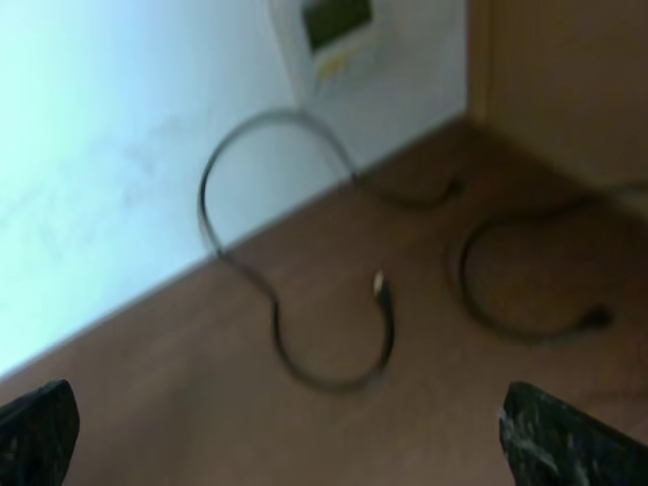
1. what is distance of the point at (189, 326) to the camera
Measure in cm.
52.1 centimeters
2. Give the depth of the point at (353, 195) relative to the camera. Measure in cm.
60.5 centimeters
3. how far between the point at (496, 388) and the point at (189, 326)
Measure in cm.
33.9 centimeters
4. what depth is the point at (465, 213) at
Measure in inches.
21.4 inches
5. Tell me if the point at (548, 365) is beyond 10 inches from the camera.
Yep
